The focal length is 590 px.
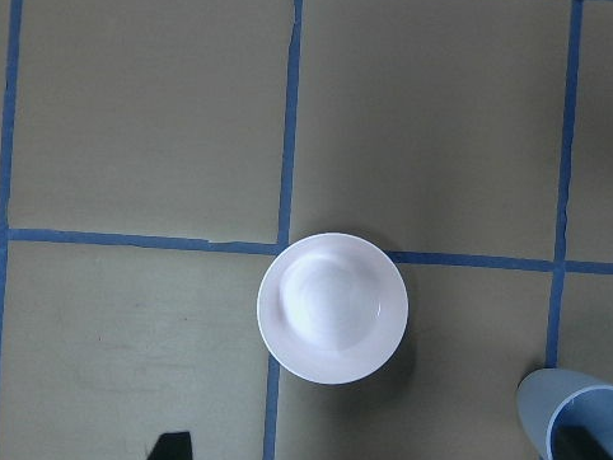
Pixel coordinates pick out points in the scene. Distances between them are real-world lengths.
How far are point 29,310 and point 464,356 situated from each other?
14.89 inches

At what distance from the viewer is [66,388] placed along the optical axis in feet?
1.689

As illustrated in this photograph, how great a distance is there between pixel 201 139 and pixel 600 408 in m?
0.391

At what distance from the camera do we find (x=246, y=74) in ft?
1.685

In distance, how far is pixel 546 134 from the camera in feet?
1.664

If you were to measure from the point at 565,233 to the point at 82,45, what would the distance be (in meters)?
0.450

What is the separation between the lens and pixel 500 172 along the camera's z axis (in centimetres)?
50.8

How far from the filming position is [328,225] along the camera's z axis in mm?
511

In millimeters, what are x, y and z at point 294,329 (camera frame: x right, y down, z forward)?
(-10, 86, 507)

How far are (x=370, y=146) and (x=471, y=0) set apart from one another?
15.5 centimetres

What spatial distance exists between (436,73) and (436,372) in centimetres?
26.0

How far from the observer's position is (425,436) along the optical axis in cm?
50.7

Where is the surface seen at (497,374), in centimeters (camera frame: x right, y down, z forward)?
(16.6, 12.5, 50.7)

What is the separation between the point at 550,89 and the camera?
50.7cm

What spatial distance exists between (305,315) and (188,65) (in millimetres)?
239

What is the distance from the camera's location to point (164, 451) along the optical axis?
0.135 metres

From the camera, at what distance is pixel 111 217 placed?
515 mm

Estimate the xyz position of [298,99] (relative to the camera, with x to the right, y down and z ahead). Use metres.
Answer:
(-0.007, -0.113, 0.513)
